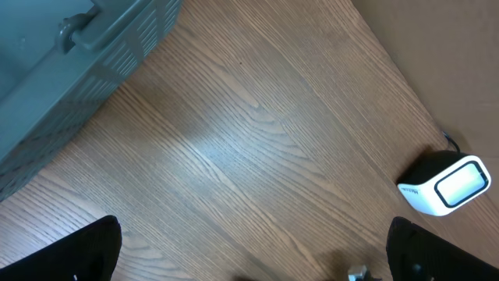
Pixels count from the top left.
How far do I shift left or right to line up with the grey bin at (51, 100)?
Answer:
0.126 meters left
Using the camera on the wrist, should the hand be nudged up or down to point right at the grey bin at (51, 100)?
Answer:
up
How far must the jaws travel forward to reach the level of the grey bin at (51, 100)?
Answer:
roughly 0.083 meters
